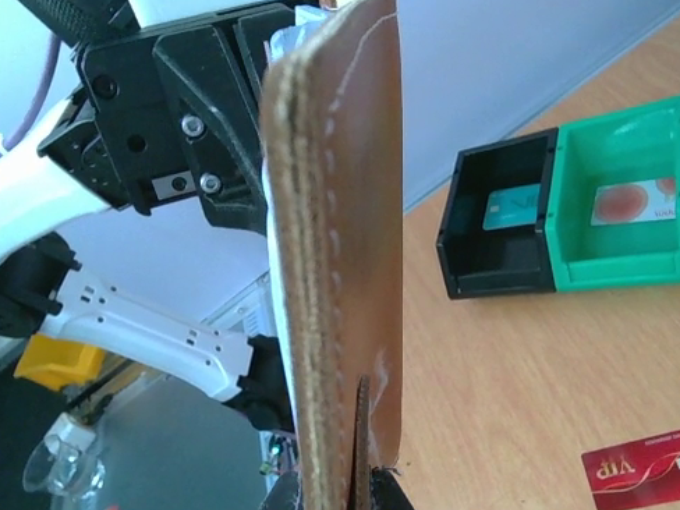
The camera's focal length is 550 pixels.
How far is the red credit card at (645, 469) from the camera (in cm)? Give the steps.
Actual size: about 5.0 cm
Edges: (639, 441), (654, 503)
Size in pixels = sqrt((654 - 639)^2 + (503 - 441)^2) = 64 px
Depth = focal length * actual size / size in pixels = 550 * 5.0 / 64 = 43.0 cm
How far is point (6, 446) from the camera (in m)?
3.116
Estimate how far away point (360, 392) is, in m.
0.085
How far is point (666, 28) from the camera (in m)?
0.680
